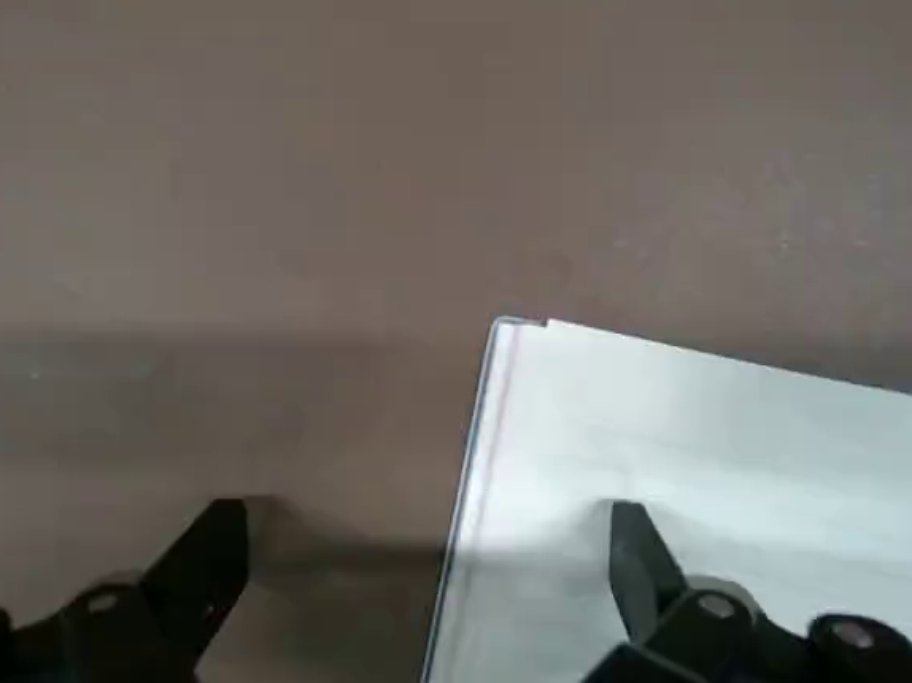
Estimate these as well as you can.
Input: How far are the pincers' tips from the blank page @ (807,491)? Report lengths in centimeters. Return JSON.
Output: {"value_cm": 8.9}
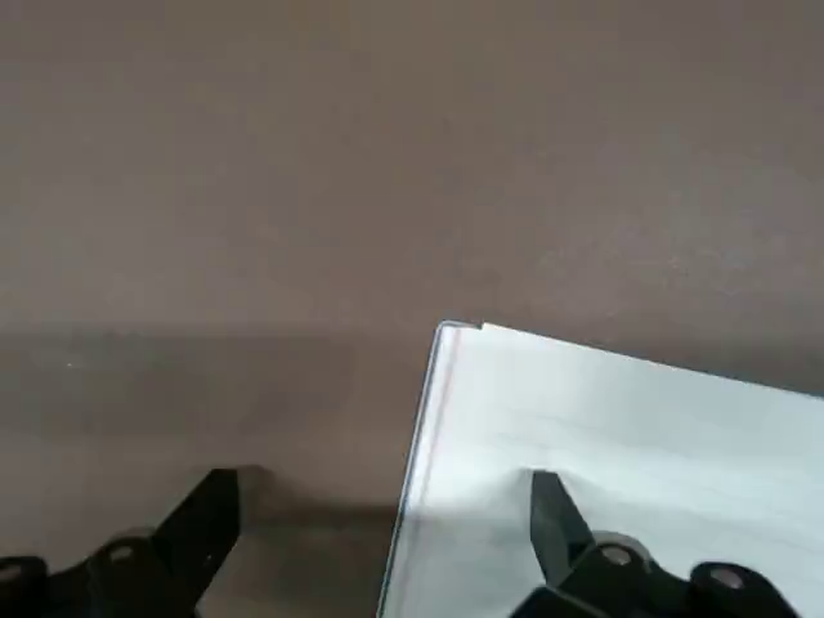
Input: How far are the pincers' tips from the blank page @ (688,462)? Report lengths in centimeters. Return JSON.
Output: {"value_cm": 8.7}
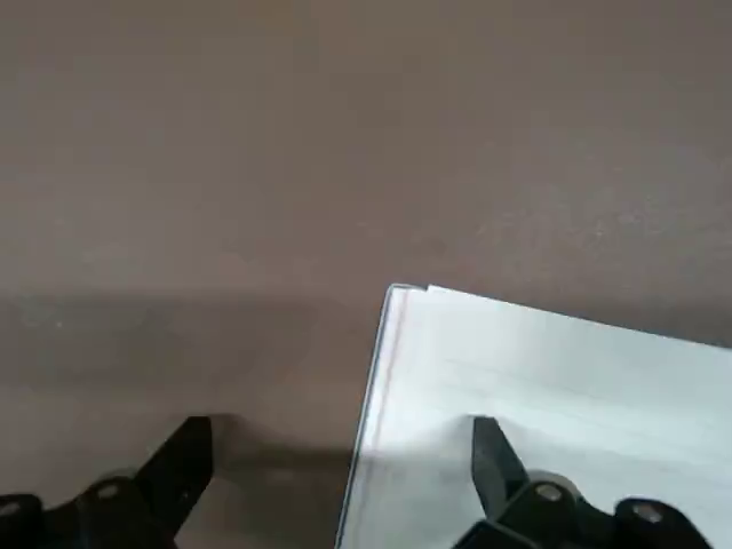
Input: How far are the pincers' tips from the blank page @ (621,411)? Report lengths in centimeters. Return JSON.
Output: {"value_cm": 9.0}
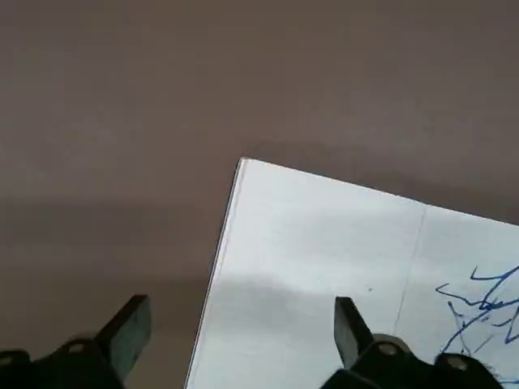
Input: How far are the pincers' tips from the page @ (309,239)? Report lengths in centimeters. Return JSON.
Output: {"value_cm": 8.9}
